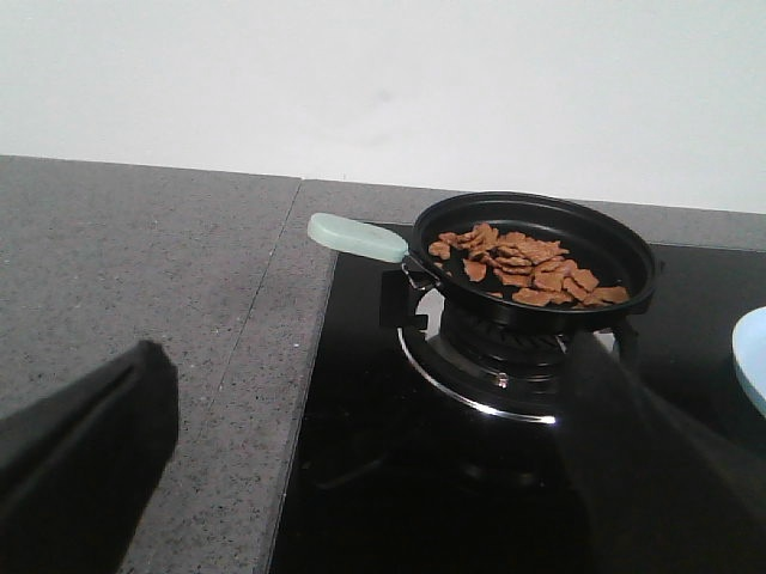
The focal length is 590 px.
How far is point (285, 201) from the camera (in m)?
0.636
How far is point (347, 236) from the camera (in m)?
0.343
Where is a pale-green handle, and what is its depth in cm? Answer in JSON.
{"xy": [341, 233], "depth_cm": 34.2}
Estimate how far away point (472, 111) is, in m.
0.637
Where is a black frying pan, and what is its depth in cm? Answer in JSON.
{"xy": [605, 248], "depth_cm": 44.8}
